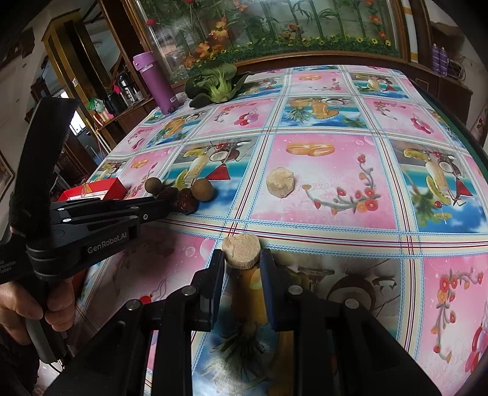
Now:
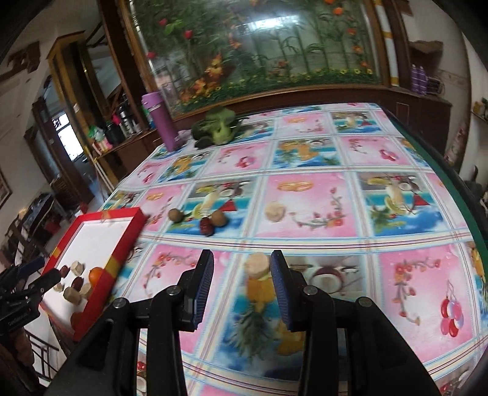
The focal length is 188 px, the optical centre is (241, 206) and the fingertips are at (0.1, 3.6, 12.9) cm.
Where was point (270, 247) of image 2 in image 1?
[272, 237]
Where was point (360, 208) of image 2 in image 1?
[397, 188]
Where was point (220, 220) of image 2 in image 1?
[205, 193]
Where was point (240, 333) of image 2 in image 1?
[220, 361]
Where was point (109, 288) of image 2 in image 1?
[82, 278]
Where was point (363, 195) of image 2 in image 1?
[400, 170]
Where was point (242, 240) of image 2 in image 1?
[233, 223]
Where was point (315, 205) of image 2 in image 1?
[338, 177]
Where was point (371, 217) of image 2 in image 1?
[412, 203]
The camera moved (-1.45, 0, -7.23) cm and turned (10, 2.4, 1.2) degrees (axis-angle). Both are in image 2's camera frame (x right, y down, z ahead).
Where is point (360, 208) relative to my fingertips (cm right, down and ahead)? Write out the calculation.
Same point in image 1: (397, 188)
Lens distortion: too large to triangulate
Depth ≈ 20.6 cm
Right of the camera ≈ 15.1 cm
Down from the camera ≈ 0.3 cm
Offset = (right, down, depth) - fingertips = (15.1, 0.3, 20.6) - (0.1, 3.6, 12.9) = (15.0, -3.3, 7.7) cm
Between the fingers? no
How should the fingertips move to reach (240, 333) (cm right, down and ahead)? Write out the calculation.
Same point in image 1: (220, 361)
Lens distortion: too large to triangulate
Depth ≈ 14.0 cm
Right of the camera ≈ -0.1 cm
Down from the camera ≈ 11.3 cm
Offset = (right, down, depth) - fingertips = (-0.1, 11.3, 14.0) - (0.1, 3.6, 12.9) = (-0.2, 7.7, 1.1) cm
Between the fingers? no
